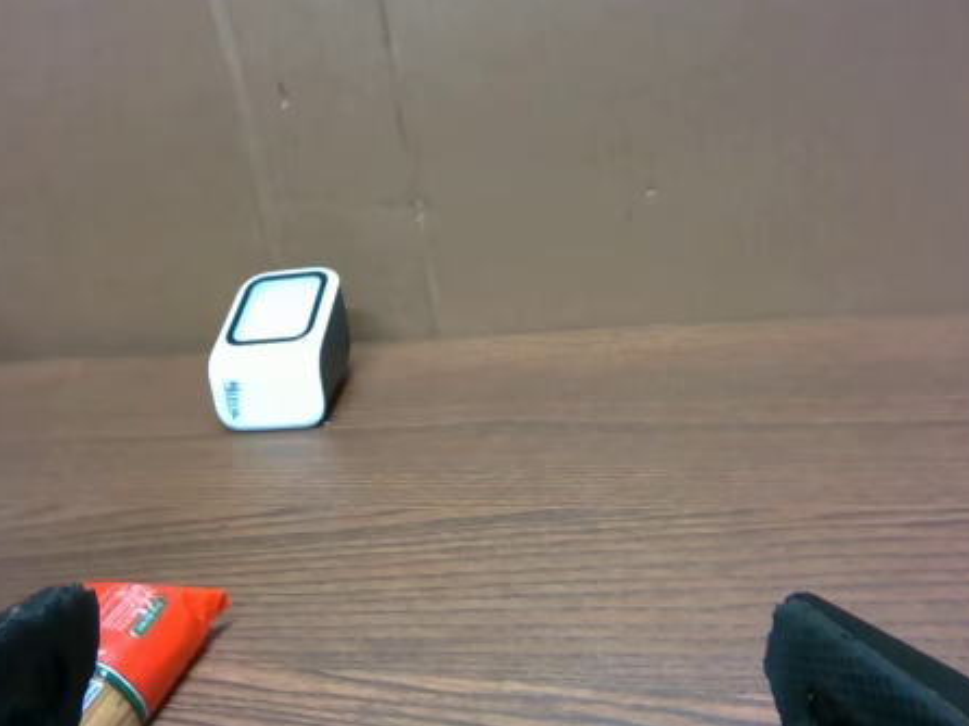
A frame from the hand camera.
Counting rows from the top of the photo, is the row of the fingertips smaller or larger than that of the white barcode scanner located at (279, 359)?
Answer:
The row number is larger for the fingertips.
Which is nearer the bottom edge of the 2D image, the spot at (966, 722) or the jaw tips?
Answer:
The spot at (966, 722) is nearer the bottom of the 2D image than the jaw tips.
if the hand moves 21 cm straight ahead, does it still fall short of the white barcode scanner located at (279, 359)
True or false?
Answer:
True
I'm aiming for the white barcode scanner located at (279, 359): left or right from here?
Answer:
Hmm, left.
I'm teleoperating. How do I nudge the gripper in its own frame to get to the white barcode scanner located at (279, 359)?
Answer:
Go 11.6 cm to the left, 13.8 cm down and 39.8 cm forward.
